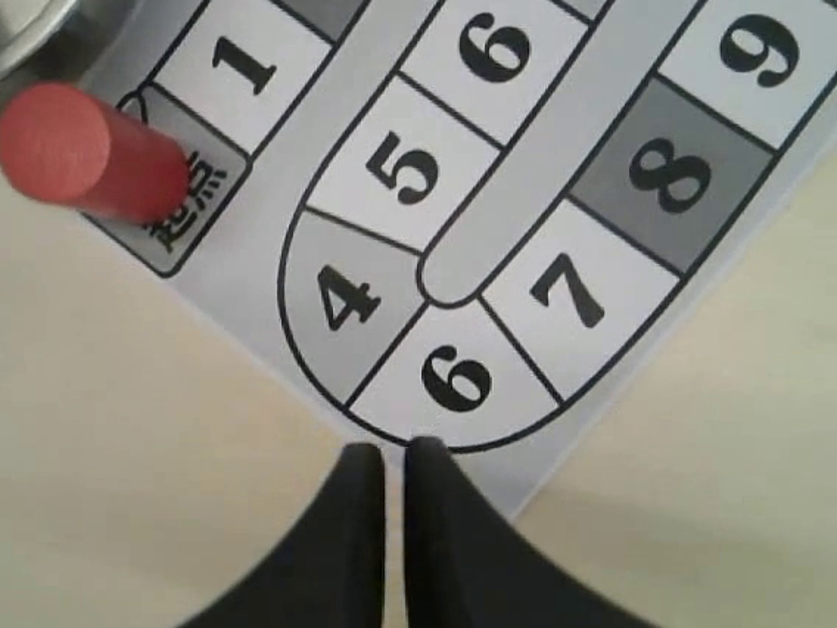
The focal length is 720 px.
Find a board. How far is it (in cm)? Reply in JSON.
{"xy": [459, 207], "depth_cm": 23.9}
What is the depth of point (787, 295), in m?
0.23
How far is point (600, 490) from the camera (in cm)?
23.5
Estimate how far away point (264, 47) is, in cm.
24.6
